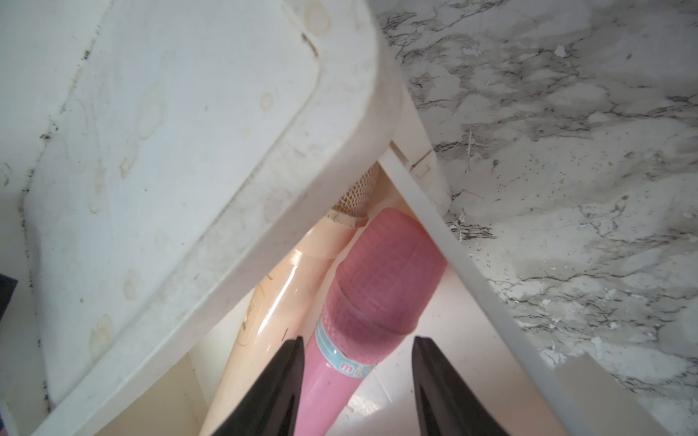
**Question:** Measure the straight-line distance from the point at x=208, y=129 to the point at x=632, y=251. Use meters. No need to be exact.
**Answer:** Approximately 0.33 m.

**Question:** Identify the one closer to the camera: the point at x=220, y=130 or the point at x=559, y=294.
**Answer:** The point at x=220, y=130.

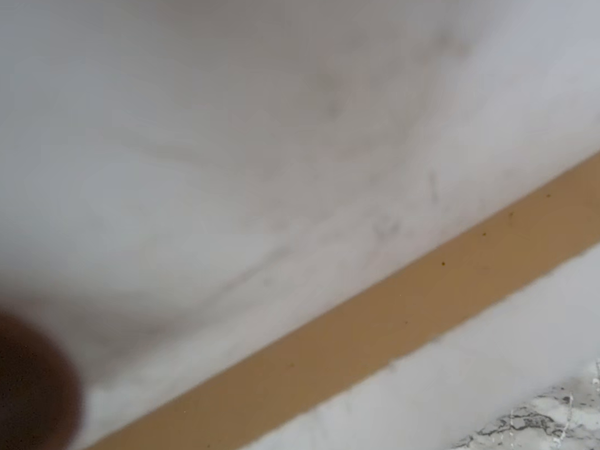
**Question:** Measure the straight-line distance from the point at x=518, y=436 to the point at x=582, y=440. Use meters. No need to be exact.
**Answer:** Approximately 0.03 m.

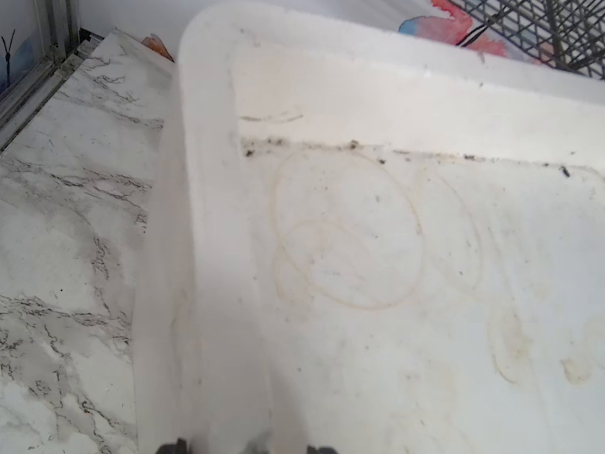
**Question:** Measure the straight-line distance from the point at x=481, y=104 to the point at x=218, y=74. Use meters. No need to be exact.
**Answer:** Approximately 0.11 m.

